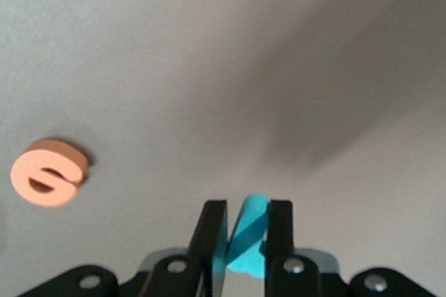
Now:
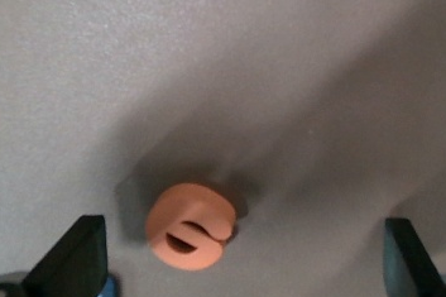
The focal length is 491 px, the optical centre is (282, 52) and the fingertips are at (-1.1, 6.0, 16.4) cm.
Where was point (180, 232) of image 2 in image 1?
[40, 176]
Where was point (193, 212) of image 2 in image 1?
[51, 161]
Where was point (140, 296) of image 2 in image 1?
[10, 230]
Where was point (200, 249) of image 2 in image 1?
[57, 189]
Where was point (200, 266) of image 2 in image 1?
[58, 203]
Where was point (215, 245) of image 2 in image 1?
[70, 186]
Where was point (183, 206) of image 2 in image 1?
[43, 157]
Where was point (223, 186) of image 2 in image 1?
[77, 140]
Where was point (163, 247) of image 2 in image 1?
[26, 188]
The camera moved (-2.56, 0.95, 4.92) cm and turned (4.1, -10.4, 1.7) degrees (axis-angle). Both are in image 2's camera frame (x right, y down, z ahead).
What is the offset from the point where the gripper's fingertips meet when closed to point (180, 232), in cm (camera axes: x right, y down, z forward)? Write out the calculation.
Same point in image 1: (40, 176)
Lens distortion: small
With the camera's turn undone = (40, 176) rotated by (-4.1, 10.4, -1.7) degrees = (143, 210)
Shift in x = 143 - 180 = -37 px
Pixels from centre = 143 - 282 = -139 px
Depth = (focal length × move right - pixels from centre × move ahead) / shift = (491 × (-2.56) - (-139) × 4.92) / (-37) = (-1256.96 - (-683.88)) / (-37) = -573.08 / (-37) = 15.5 cm
Right of the camera = (x - centre x) × depth / focal length = (180 - 282) × 15.5 / 491 = -3.2 cm
Down from the camera = (y - centre y) × depth / focal length = (232 - 52) × 15.5 / 491 = 5.7 cm
From the fingertips = (right, down, depth) - fingertips = (-3.2, 5.7, 15.5) - (-1.1, 6.0, 16.4) = (-2.1, -0.3, -0.9) cm
Between the fingers? maybe
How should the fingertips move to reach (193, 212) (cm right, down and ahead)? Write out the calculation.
Same point in image 1: (51, 161)
Lens distortion: too large to triangulate
Depth by eye ≈ 14.4 cm
Right of the camera = (x - centre x) × depth / focal length = (193 - 282) × 14.4 / 491 = -2.6 cm
Down from the camera = (y - centre y) × depth / focal length = (212 - 52) × 14.4 / 491 = 4.7 cm
From the fingertips = (right, down, depth) - fingertips = (-2.6, 4.7, 14.4) - (-1.1, 6.0, 16.4) = (-1.5, -1.3, -2.0) cm
Between the fingers? maybe
